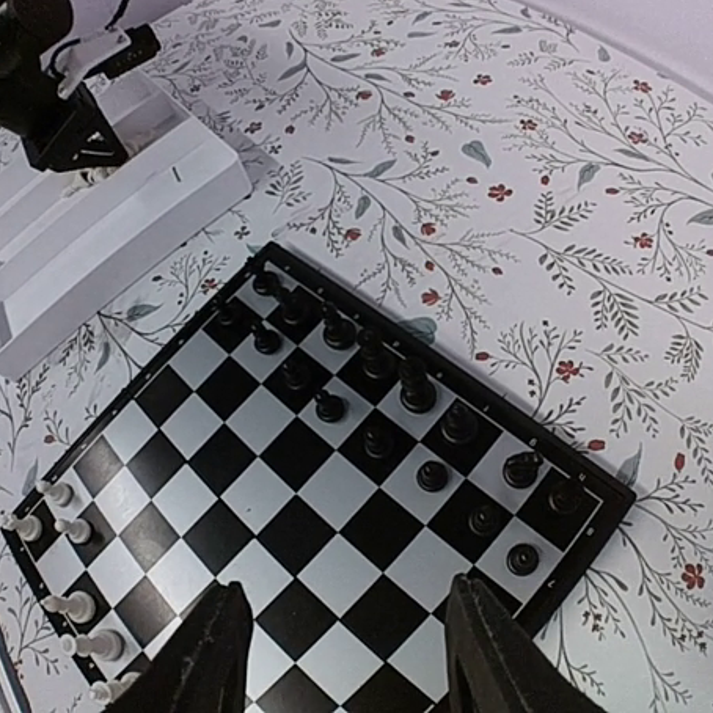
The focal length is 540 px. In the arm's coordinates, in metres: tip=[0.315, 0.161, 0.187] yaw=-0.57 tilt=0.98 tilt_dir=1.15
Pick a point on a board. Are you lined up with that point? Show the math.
Board: pixel (211, 476)
Spot straight below the gripper: (417, 608)
Error right in the picture ≈ -0.111 m
Error up in the picture ≈ 0.075 m
Picture right, in the arm's axes = (cos(yaw), sin(yaw)) = (cos(-0.57), sin(-0.57)) = (0.842, -0.540)
Picture up, in the arm's axes = (-sin(yaw), cos(yaw)) = (0.540, 0.842)
Move = error right × picture right + error up × picture up = -0.111 × (0.842, -0.540) + 0.075 × (0.540, 0.842) = (-0.053, 0.123) m
New position = tip + move = (0.315, 0.161) + (-0.053, 0.123) = (0.262, 0.284) m
Distance to move = √((-0.053)² + 0.123²) = 0.134 m
Lined up (within 0.02 m)? 0.134 ≥ 0.02, so no
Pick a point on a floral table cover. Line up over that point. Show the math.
Floral table cover: pixel (591, 234)
Spot straight below the gripper: (417, 608)
Error right in the picture ≈ 0.135 m
Error up in the picture ≈ 0.216 m
Picture right, in the arm's axes = (cos(yaw), sin(yaw)) = (cos(-0.57), sin(-0.57)) = (0.842, -0.540)
Picture up, in the arm's axes = (-sin(yaw), cos(yaw)) = (0.540, 0.842)
Move = error right × picture right + error up × picture up = 0.135 × (0.842, -0.540) + 0.216 × (0.540, 0.842) = (0.230, 0.109) m
New position = tip + move = (0.315, 0.161) + (0.230, 0.109) = (0.545, 0.270) m
Distance to move = √(0.230² + 0.109²) = 0.255 m
Lined up before the move (within 0.02 m)? 0.255 ≥ 0.02, so no
